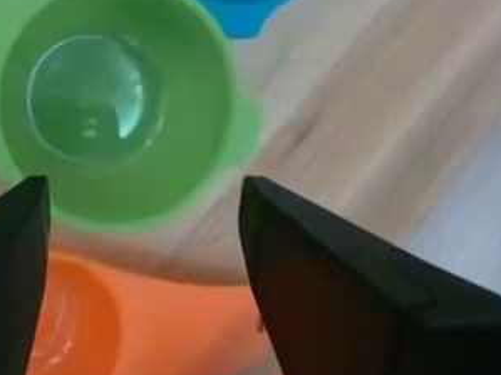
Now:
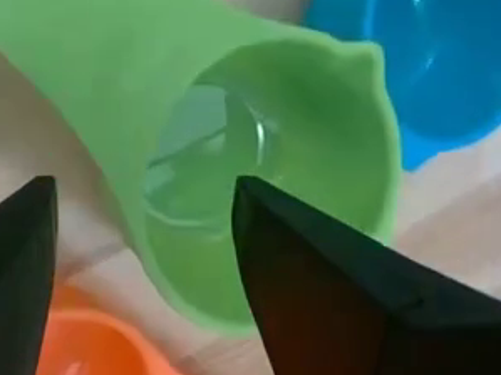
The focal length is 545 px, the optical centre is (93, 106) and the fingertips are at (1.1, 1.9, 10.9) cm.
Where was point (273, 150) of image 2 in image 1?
[141, 59]
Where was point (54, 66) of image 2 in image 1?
out of view
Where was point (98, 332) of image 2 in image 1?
[69, 269]
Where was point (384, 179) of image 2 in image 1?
[219, 53]
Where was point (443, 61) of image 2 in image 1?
out of view
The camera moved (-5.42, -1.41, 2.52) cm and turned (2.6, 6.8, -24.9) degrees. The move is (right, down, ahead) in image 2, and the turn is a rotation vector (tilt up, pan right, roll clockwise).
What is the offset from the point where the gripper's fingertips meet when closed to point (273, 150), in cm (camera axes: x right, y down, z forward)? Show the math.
Same point in image 1: (141, 59)
Lens distortion: small
Corrected for the turn = (141, 59) rotated by (-2.6, -6.8, 24.9) degrees = (88, 94)
Shift in x = 88 − 273 = -185 px
Pixels from centre = 88 − 93 = -5 px
Depth = (focal length × move right − pixels from centre × move ahead) ÷ shift = (545 × (-5.42) − (-5) × 2.52) ÷ (-185) = (-2953.9 − (-12.6)) ÷ (-185) = -2941.3 ÷ (-185) = 15.9 cm
Right of the camera = (x − centre x) × depth ÷ focal length = (273 − 93) × 15.9 ÷ 545 = 5.3 cm
Down from the camera = (y − centre y) × depth ÷ focal length = (150 − 106) × 15.9 ÷ 545 = 1.3 cm
Offset = (right, down, depth) − fingertips = (5.3, 1.3, 15.9) − (1.1, 1.9, 10.9) = (4.2, -0.6, 5.0) cm
Is that point where the fingertips would close? no
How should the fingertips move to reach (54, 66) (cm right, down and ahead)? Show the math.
Same point in image 1: out of view, so can't triangulate
Estimated depth ≈ 10.9 cm
Right of the camera = (x − centre x) × depth ÷ focal length = (54 − 93) × 10.9 ÷ 545 = -0.8 cm
Down from the camera = (y − centre y) × depth ÷ focal length = (66 − 106) × 10.9 ÷ 545 = -0.8 cm
Offset = (right, down, depth) − fingertips = (-0.8, -0.8, 10.9) − (1.1, 1.9, 10.9) = (-1.9, -2.7, 0.0) cm
Is that point where the fingertips would close? no
